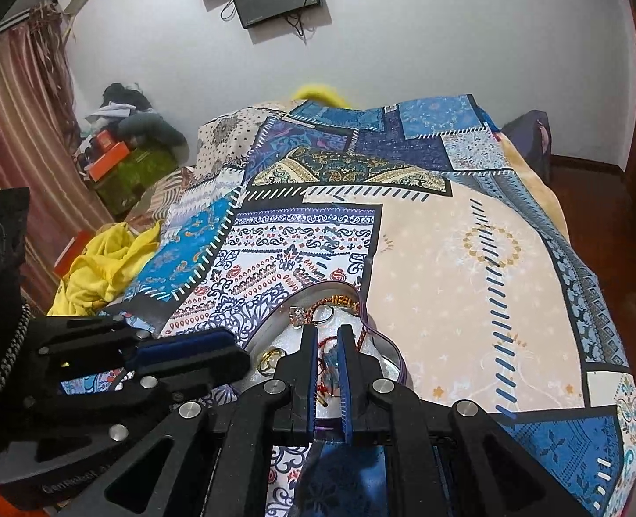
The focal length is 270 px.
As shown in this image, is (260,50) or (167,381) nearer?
(167,381)

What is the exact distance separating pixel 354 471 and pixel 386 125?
2.291ft

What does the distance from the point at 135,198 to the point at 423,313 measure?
1703mm

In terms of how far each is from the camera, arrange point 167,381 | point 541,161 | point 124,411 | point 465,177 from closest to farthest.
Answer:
point 124,411 → point 167,381 → point 465,177 → point 541,161

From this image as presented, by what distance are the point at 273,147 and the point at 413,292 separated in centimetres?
44.0

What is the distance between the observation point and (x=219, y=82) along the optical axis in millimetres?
1222

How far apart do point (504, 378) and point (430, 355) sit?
5.1 centimetres

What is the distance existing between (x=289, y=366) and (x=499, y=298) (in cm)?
15.8

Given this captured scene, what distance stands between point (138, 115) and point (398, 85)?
1.500 meters

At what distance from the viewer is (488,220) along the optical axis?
0.223 metres

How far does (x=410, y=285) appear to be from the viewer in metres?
0.198

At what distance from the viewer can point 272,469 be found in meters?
0.121

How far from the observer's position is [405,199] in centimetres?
26.3

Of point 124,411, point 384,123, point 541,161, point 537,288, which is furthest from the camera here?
point 541,161

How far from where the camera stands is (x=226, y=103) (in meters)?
1.320

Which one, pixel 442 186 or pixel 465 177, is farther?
pixel 465 177

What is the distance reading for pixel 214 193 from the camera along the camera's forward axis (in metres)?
0.507

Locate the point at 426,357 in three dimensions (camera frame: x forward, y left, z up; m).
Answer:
(0.152, -0.068, -0.061)

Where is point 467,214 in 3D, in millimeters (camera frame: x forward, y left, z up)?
(236, -147, 44)

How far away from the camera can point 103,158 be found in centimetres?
110.6

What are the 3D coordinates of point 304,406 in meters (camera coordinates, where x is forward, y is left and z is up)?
(0.071, 0.004, -0.043)

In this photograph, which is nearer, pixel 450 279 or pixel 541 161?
pixel 450 279

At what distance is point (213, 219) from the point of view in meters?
0.327
